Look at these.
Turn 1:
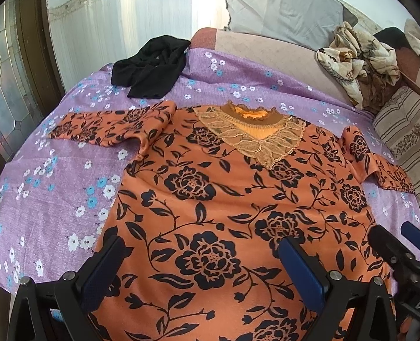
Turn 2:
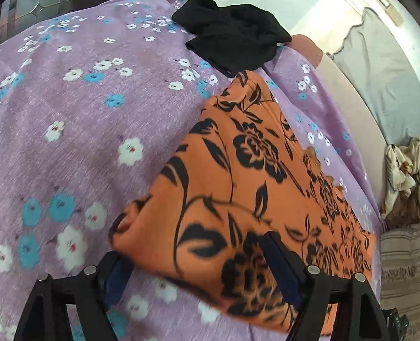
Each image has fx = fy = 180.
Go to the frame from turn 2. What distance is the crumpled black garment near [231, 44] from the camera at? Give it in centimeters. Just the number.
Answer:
30.7
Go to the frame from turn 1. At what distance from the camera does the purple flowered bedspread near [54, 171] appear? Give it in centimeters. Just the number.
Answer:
27.8
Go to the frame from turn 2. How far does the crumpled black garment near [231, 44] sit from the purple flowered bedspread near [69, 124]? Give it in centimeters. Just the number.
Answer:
33.3
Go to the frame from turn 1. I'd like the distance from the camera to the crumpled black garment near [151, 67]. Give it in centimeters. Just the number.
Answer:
50.0
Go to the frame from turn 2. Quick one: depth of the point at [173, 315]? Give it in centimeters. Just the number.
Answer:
9.3
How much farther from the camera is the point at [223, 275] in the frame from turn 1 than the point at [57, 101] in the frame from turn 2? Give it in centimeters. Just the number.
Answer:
6.3
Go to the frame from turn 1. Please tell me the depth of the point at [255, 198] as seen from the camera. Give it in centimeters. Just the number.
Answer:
26.6
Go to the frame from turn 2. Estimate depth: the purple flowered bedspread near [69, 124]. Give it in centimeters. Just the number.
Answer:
11.8
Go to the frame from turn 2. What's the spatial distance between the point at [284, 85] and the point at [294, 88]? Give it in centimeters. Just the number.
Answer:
3.1
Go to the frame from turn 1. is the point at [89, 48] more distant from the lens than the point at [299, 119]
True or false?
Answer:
true
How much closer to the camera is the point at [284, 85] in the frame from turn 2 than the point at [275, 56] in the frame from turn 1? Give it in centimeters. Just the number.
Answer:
14.0
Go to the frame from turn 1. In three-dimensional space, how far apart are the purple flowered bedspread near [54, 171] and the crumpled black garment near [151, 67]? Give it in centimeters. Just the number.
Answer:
42.3
